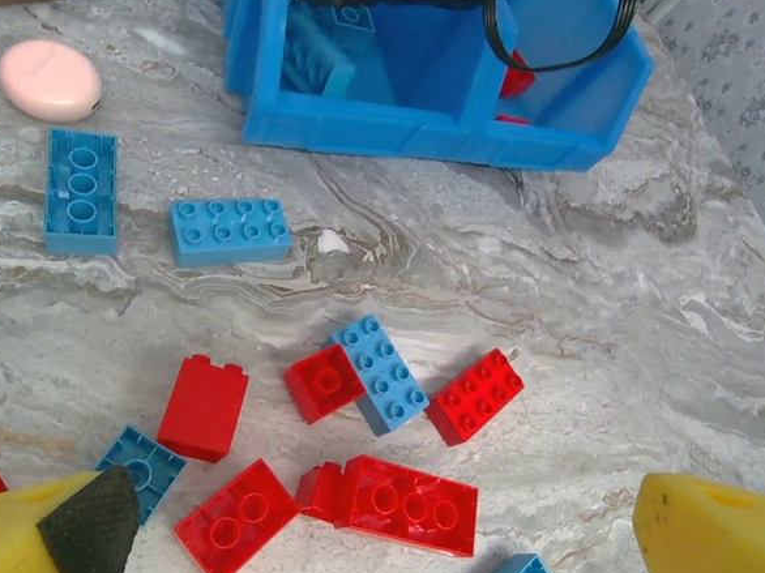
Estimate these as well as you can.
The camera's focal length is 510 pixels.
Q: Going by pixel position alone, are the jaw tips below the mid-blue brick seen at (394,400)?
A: Yep.
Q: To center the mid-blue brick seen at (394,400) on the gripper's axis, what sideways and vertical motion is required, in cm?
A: 0.9 to the right, then 10.0 down
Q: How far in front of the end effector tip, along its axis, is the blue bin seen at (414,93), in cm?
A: 35.3
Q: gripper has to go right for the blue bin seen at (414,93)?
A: Yep.
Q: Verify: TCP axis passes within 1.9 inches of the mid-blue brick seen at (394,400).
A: Nope.
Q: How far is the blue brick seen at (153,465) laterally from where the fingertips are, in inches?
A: 4.0 to the left
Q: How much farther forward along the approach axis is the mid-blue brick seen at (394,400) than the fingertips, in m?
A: 0.171
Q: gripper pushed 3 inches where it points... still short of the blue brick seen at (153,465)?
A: Yep.
